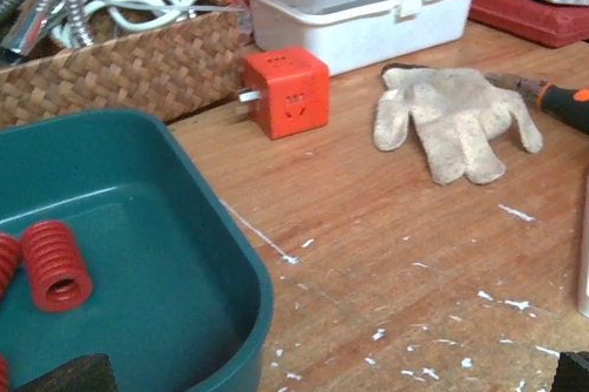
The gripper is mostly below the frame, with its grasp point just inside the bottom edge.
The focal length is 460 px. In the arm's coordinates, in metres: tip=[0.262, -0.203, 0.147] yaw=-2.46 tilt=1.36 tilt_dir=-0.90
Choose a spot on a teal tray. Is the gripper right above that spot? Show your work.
Teal tray: pixel (178, 305)
Going straight down, the gripper lands: below the image
Offset right in the image ≈ -0.090 m
Offset up in the image ≈ 0.123 m
Image right, in the arm's axes = (cos(yaw), sin(yaw)) = (cos(-2.46), sin(-2.46)) = (-0.777, -0.630)
Image up, in the arm's axes = (-sin(yaw), cos(yaw)) = (0.630, -0.777)
Move = offset right * image right + offset up * image up = -0.090 * (-0.777, -0.630) + 0.123 * (0.630, -0.777) = (0.147, -0.039) m
New position = tip + move = (0.262, -0.203) + (0.147, -0.039) = (0.409, -0.242) m
Length of the move = sqrt(0.147^2 + (-0.039)^2) = 0.152 m
Lined up (within 0.02 m)? 0.152 >= 0.02, so no
